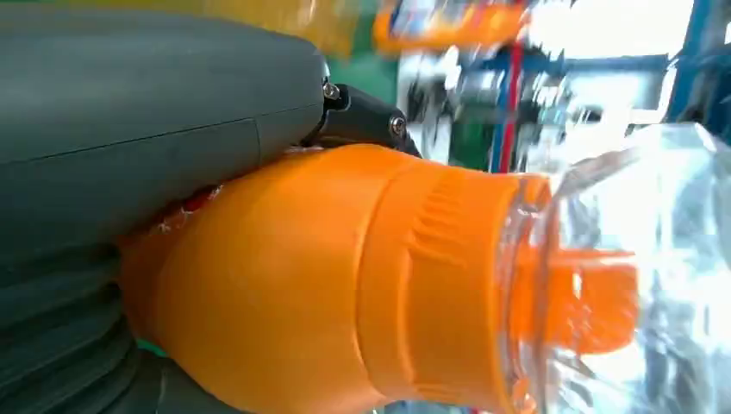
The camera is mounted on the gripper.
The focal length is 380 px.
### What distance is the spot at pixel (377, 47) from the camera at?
75.6 cm

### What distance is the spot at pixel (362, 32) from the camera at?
69.9 cm

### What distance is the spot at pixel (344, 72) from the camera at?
65.4 cm

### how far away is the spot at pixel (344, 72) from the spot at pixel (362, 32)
10.7 cm

